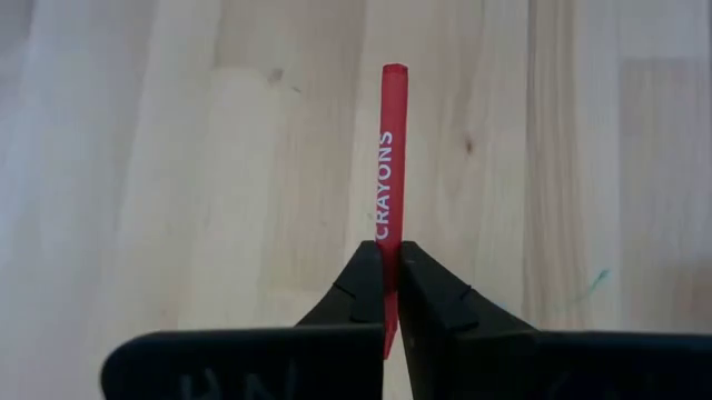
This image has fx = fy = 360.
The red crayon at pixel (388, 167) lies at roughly ten centimetres from the camera.
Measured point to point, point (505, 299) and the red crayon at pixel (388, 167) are twelve centimetres apart.
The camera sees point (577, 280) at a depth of eighteen centimetres.
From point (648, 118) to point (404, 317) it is nineteen centimetres.
